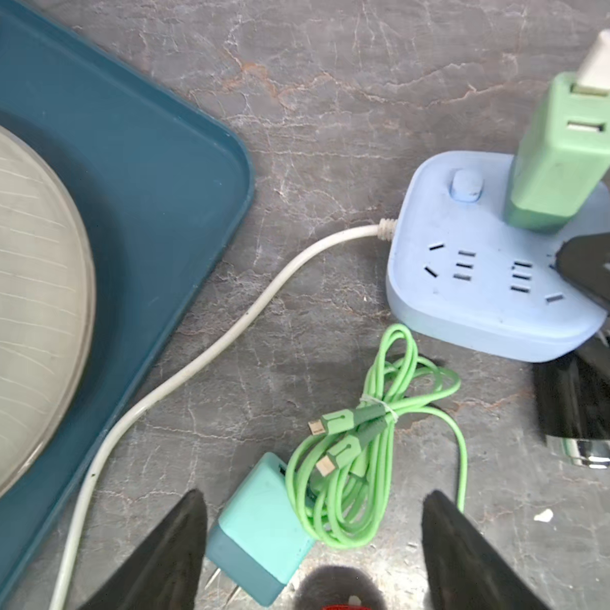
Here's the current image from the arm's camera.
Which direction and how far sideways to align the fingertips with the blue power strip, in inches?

Right by 2.9 inches

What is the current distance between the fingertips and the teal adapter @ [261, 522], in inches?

Roughly 2.9 inches

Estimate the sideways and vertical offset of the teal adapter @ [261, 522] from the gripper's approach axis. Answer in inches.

Left by 1.0 inches / down by 2.4 inches

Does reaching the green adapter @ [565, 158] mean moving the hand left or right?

Right

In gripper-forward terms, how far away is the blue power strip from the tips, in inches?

Roughly 2.8 inches

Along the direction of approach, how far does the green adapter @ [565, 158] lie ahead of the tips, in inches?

Roughly 2.6 inches

